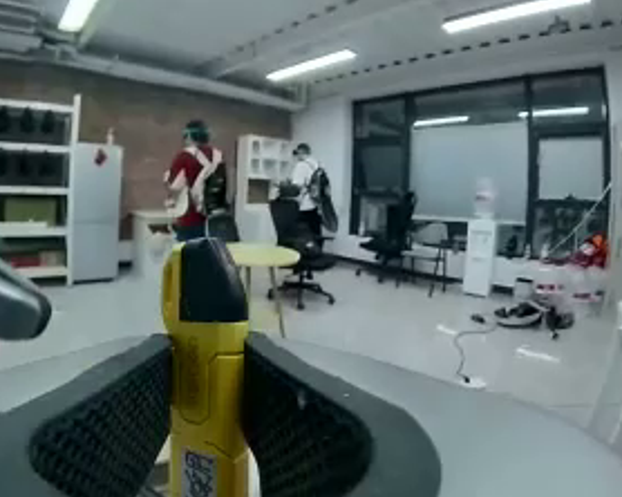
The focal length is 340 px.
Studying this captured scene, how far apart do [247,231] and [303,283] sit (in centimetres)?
197.2

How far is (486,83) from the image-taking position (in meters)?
3.948

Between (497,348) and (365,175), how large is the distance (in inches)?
126.05

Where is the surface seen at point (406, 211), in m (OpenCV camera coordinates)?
(1.186, -0.433, 4.343)

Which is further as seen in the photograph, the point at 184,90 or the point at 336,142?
the point at 336,142

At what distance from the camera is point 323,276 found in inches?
176.65

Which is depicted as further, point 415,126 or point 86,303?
point 415,126

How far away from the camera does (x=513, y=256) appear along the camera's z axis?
13.225 ft

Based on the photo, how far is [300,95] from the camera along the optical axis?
17.211 ft

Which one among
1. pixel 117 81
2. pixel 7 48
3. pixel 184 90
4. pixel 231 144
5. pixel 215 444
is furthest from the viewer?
pixel 231 144

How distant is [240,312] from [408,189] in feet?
16.285

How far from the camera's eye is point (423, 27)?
3.241 m

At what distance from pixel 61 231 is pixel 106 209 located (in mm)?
552

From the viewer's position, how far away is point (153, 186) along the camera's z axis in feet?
13.324

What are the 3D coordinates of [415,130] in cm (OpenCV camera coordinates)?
(150.0, -156.3, 464.9)

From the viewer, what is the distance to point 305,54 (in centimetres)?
387.1

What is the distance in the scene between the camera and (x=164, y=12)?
101.66 inches

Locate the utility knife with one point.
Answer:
(200,475)
